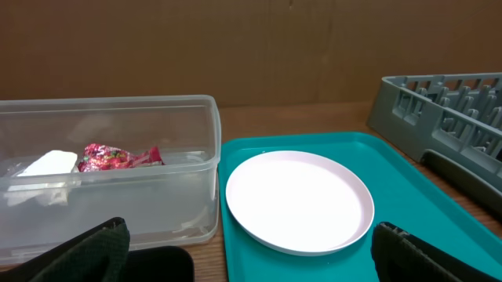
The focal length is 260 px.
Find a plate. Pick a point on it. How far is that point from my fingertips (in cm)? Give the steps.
Where the fingertips would meet: at (249, 231), depth ~ 9.5 cm
Plate: at (300, 204), depth ~ 33.4 cm
Forward = object depth - fingertip depth = 33.4 - 9.5 = 23.9 cm
Right of the fingertips ~ 6.5 cm
Down from the fingertips ~ 4.8 cm
Straight-line distance = sqrt(forward**2 + right**2 + down**2) = sqrt(23.9**2 + 6.5**2 + 4.8**2) = 25.2 cm
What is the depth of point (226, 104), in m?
0.623
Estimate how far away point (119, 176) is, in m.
0.224
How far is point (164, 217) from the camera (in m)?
0.270
